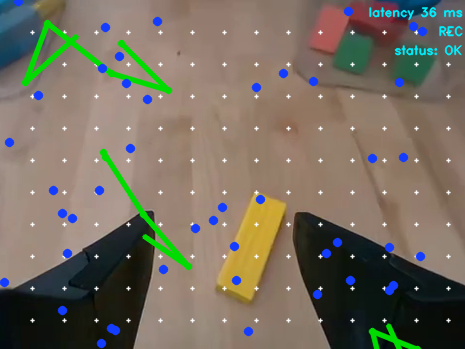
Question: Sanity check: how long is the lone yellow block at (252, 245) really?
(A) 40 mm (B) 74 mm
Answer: B

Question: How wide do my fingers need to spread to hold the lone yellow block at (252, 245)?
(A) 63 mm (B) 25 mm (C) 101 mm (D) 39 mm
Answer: B

